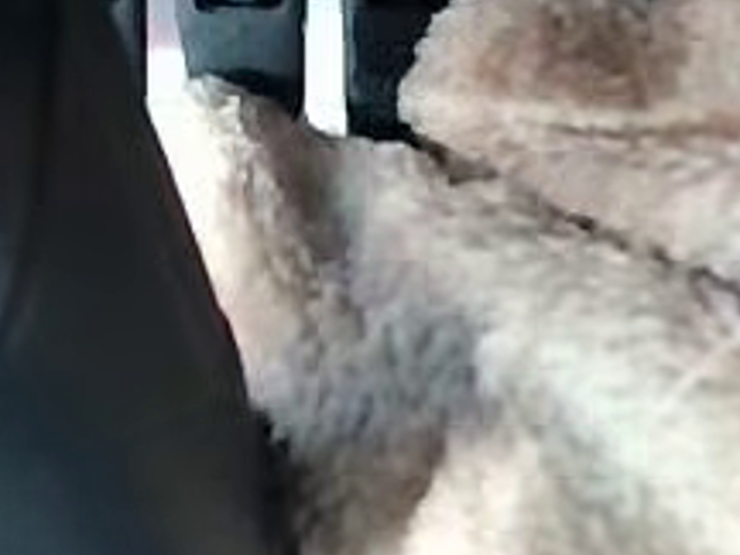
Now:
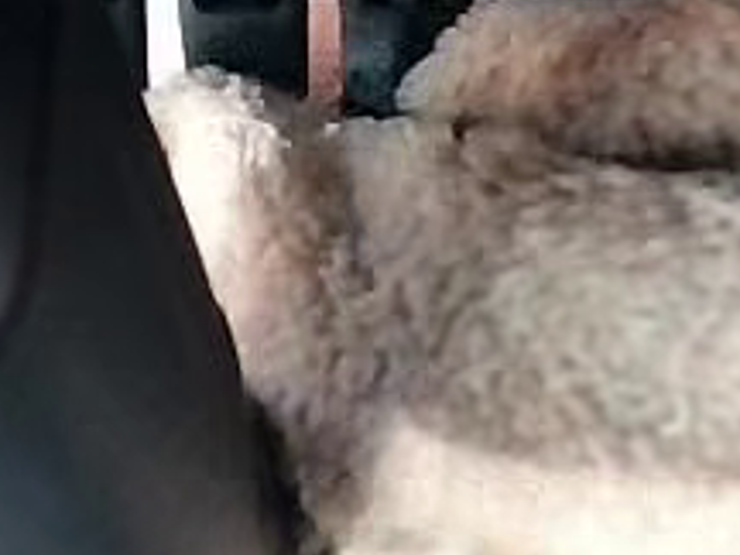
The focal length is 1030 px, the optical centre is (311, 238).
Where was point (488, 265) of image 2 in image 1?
moved
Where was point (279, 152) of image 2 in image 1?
moved
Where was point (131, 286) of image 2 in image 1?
on the gripper
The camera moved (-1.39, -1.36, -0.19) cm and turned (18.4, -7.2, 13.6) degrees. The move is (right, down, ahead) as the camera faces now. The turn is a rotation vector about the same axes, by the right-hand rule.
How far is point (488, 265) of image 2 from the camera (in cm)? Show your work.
Same point in image 1: it moved, so can't triangulate
Depth ≈ 7.3 cm
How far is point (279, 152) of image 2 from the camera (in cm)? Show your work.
Same point in image 1: it moved, so can't triangulate
Depth ≈ 8.4 cm
